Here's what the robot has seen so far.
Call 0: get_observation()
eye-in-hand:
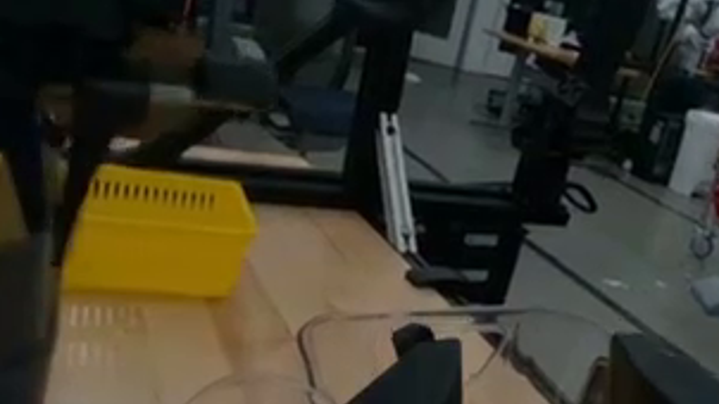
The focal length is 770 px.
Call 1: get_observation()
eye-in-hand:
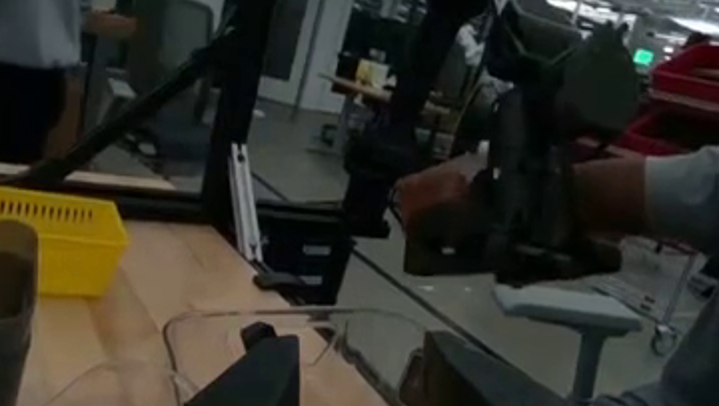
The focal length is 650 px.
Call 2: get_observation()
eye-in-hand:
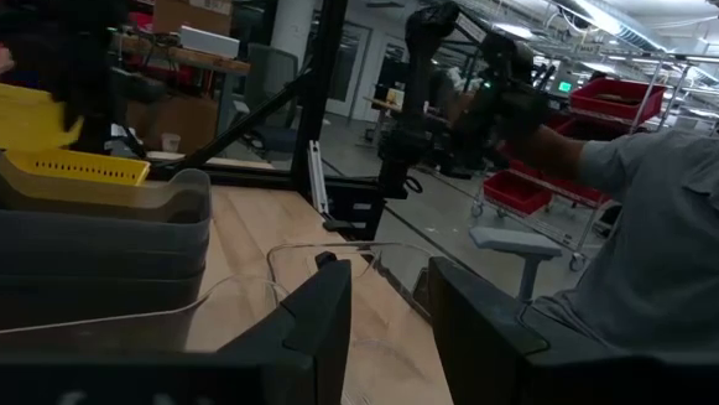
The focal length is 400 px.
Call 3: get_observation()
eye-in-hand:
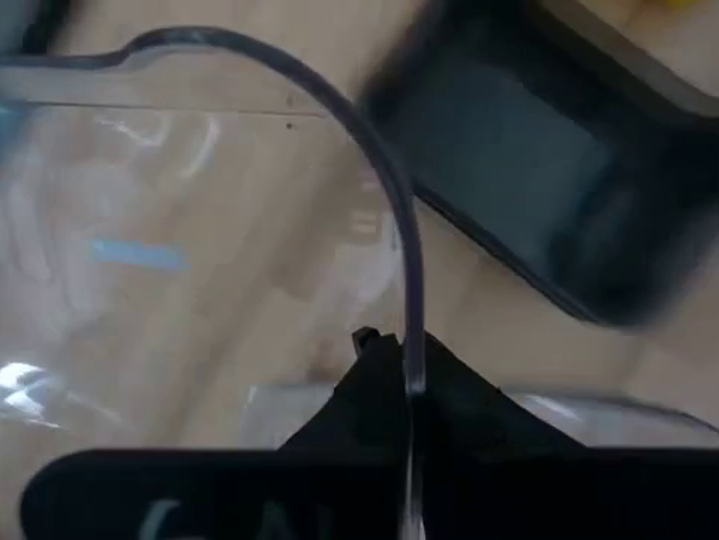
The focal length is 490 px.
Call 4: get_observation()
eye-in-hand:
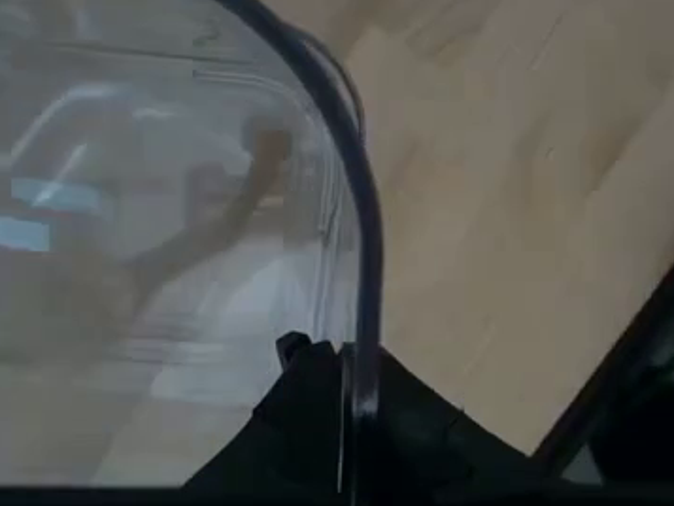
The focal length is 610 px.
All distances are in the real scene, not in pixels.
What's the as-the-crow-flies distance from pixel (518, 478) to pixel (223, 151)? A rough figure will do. Around 269mm, point to point.
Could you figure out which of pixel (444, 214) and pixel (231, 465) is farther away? That's pixel (444, 214).
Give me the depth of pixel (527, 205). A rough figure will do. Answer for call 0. It's about 875mm away.
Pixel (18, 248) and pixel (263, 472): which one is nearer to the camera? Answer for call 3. That would be pixel (263, 472).
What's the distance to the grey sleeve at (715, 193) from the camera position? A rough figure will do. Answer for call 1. I'd estimate 604mm.
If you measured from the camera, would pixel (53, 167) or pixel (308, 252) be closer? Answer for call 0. The closer one is pixel (53, 167).
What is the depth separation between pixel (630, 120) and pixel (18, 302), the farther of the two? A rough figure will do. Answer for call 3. My estimate is 53mm.
